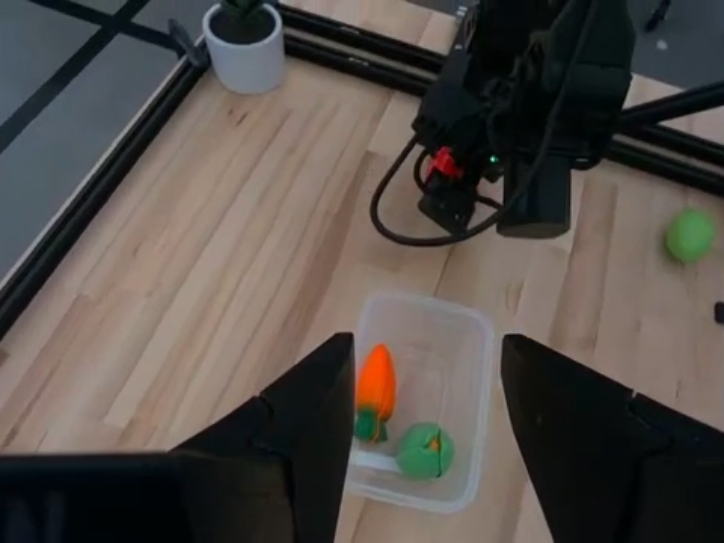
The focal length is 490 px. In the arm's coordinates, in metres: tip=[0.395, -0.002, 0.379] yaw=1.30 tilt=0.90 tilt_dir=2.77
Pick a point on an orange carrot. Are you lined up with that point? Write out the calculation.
Orange carrot: at (376, 383)
Going straight down, the gripper lands at: (346, 518)
Gap right in the image ≈ 0.021 m
Gap up in the image ≈ 0.108 m
Image right, in the arm's axes = (cos(yaw), sin(yaw)) = (cos(1.30), sin(1.30)) = (0.267, 0.964)
Image up, in the arm's axes = (-sin(yaw), cos(yaw)) = (-0.964, 0.267)
Move = gap right × image right + gap up × image up = 0.021 × (0.267, 0.964) + 0.108 × (-0.964, 0.267) = (-0.099, 0.049) m
New position = tip + move = (0.395, -0.002) + (-0.099, 0.049) = (0.296, 0.047) m
Distance to move = √((-0.099)² + 0.049²) = 0.110 m
Lined up (within 0.02 m)? 0.110 ≥ 0.02, so no
